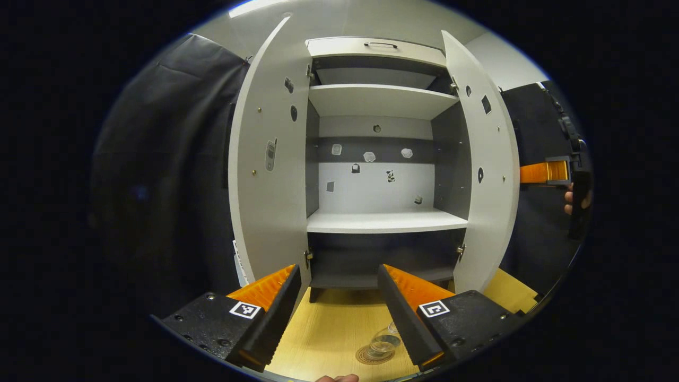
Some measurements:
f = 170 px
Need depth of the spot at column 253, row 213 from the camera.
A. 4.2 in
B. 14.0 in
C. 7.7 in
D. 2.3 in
C
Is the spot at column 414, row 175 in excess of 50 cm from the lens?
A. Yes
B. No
A
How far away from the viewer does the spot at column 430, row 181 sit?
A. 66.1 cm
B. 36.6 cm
A
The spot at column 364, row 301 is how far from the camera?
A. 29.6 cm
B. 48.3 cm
B
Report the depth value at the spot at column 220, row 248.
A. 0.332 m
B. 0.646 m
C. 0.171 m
B
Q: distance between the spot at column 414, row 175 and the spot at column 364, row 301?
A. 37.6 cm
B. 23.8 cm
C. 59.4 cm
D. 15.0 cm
C
